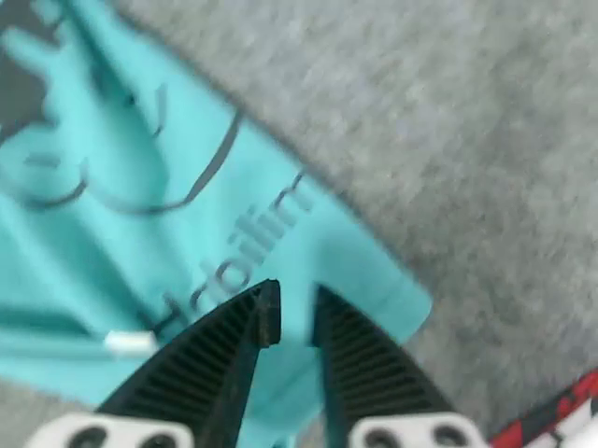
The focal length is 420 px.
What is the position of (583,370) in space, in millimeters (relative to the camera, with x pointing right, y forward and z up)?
(131, 200, -69)

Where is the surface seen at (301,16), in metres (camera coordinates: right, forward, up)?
(-0.002, 0.156, 0.077)

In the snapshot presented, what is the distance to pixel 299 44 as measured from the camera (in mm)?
158

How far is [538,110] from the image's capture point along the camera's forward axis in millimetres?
176

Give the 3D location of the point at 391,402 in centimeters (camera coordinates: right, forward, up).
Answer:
(1.7, 8.4, -3.5)

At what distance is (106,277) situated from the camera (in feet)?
0.525

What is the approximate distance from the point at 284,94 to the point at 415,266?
89 mm

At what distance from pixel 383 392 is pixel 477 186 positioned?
0.118 m

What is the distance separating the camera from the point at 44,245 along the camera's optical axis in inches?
6.05

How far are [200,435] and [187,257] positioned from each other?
3.71 inches

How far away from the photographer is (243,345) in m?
0.103

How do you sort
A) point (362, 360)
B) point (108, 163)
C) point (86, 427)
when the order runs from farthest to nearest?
point (108, 163) > point (362, 360) > point (86, 427)

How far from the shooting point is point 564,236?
0.187 meters

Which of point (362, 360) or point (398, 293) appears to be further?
point (398, 293)

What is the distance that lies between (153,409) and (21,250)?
108mm

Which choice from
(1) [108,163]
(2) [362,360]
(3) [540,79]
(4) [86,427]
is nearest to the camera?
(4) [86,427]

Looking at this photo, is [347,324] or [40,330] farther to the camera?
[40,330]

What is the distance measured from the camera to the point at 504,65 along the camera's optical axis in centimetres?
17.1

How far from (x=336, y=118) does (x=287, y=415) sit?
0.123 m

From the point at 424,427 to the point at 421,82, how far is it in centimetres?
13.2

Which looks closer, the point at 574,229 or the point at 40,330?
the point at 40,330

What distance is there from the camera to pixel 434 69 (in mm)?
167

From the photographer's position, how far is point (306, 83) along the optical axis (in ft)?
0.527
